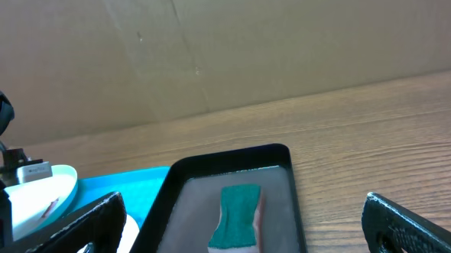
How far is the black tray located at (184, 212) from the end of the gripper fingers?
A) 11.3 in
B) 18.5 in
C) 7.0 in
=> A
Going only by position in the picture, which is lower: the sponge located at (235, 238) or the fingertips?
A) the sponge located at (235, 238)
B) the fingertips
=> A
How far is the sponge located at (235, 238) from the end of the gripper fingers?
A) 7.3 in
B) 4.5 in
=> A
